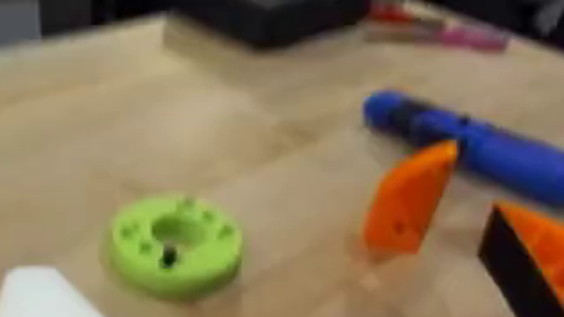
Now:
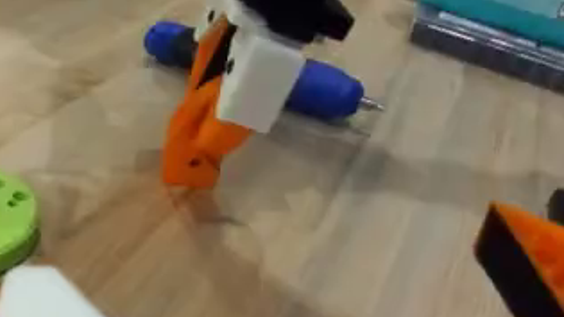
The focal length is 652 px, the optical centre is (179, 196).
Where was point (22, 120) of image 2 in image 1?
[238, 166]
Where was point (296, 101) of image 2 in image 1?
[516, 181]
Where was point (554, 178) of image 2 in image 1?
out of view
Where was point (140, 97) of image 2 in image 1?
[352, 158]
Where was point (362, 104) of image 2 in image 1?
out of view
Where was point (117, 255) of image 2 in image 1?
[309, 300]
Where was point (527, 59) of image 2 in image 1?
out of view
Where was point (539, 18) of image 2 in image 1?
out of view
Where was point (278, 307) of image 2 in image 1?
out of view
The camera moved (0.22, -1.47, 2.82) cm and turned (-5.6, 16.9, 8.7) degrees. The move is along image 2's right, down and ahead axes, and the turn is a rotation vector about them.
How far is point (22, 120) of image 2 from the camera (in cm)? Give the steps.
Match in image 1: (238, 166)
Lens distortion: small
With the camera's turn undone = (238, 166) rotated by (5.6, -16.9, -8.7) degrees = (33, 106)
Shift in y = 106 - 120 = -14 px
Pixels from centre = 106 - 196 = -90 px
Depth = (focal length * move down - pixels from centre * move ahead) / shift = (652 * (-1.47) - (-90) * 2.82) / (-14) = (-958.44 - (-253.8)) / (-14) = -704.64 / (-14) = 50.3 cm
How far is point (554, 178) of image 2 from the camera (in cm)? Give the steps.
Match in image 1: out of view, so can't triangulate
Depth by eye ~ 57.5 cm
